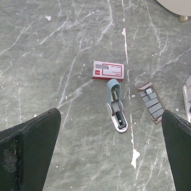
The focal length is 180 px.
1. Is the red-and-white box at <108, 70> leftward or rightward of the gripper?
left
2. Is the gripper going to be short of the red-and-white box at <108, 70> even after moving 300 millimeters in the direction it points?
No
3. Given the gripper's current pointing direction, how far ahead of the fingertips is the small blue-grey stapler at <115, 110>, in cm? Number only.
12.2
